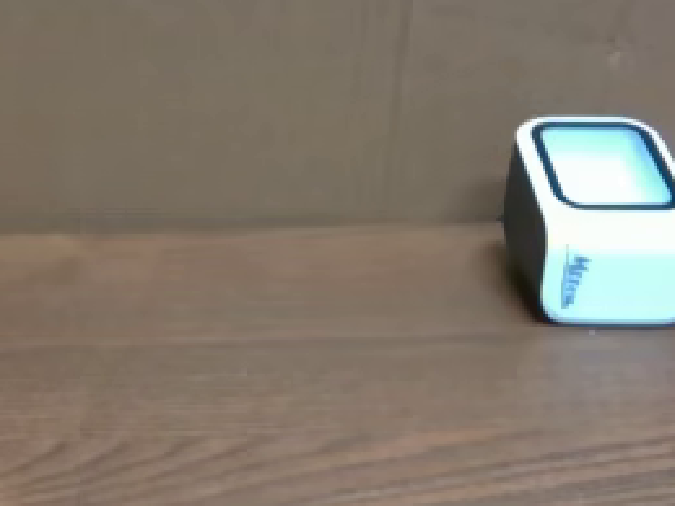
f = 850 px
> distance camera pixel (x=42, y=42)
Its depth is about 568 millimetres.
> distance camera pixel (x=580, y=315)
Its depth is about 522 millimetres.
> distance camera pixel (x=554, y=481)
Its depth is about 391 millimetres.
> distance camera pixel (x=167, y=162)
Its depth is about 616 millimetres.
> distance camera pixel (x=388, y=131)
Its depth is about 636 millimetres.
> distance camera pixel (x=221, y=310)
Its depth is about 516 millimetres.
